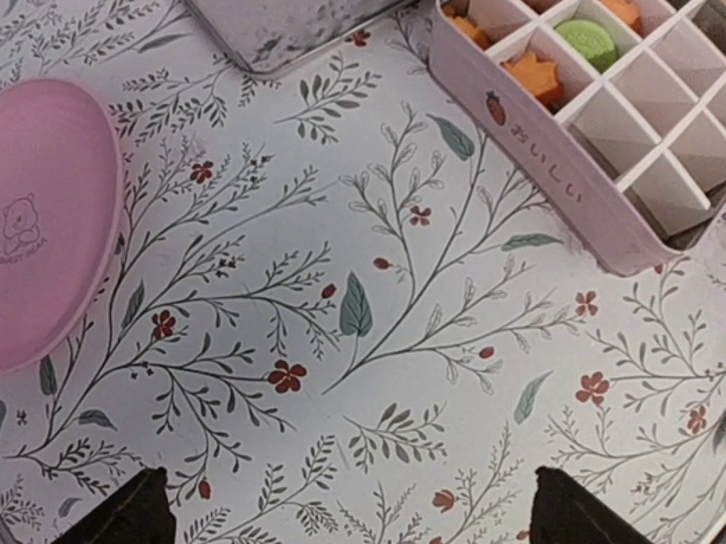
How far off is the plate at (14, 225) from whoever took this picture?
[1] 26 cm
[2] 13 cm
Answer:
[1] 26 cm
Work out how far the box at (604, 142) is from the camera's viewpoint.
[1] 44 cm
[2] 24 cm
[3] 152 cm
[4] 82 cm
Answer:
[2] 24 cm
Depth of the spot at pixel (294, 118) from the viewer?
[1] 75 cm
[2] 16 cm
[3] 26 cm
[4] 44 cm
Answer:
[3] 26 cm
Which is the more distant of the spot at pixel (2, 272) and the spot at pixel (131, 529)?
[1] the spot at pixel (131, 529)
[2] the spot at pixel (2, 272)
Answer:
[2] the spot at pixel (2, 272)
